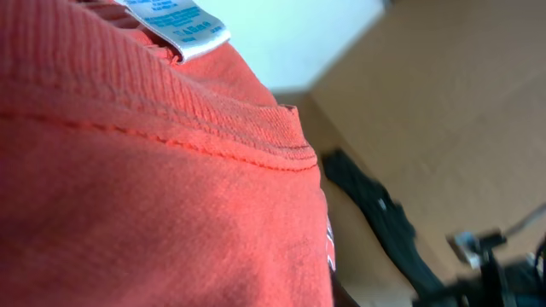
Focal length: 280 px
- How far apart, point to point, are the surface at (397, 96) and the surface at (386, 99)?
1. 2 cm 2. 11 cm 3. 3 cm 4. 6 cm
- 3
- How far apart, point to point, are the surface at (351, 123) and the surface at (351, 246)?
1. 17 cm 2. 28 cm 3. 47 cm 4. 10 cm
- 3
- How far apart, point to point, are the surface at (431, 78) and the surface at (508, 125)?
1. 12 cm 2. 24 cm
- 2
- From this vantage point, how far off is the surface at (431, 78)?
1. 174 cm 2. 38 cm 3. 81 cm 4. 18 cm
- 3
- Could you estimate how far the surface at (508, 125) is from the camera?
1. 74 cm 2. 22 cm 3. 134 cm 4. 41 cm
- 1
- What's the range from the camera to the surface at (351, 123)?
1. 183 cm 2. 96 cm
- 2
